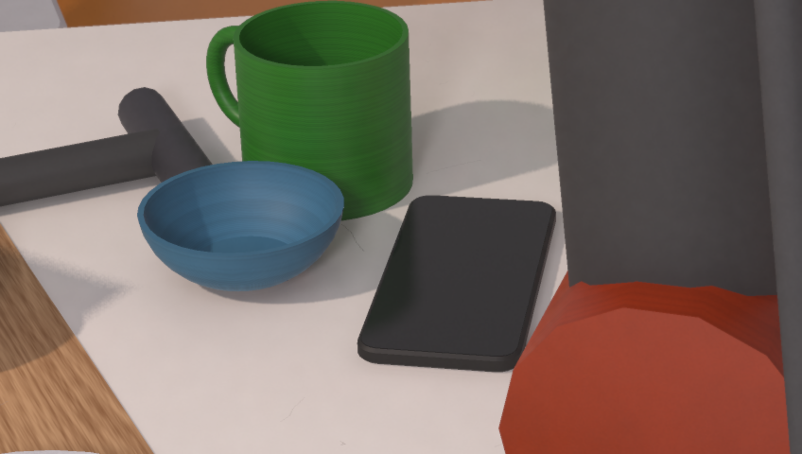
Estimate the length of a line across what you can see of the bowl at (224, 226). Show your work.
True size ≈ 9.3 cm
Edges: (140, 226), (339, 226)
Apparent size = 339 − 140 = 199 px
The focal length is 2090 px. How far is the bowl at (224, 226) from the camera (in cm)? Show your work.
Depth = focal length × true size / apparent size = 2090 × 9.3 / 199 = 97.7 cm
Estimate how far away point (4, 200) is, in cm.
106.3
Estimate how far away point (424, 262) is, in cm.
99.4
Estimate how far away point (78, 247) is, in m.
1.04
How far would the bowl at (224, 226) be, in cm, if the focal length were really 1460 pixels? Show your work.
Depth = focal length × true size / apparent size = 1460 × 9.3 / 199 = 68.2 cm
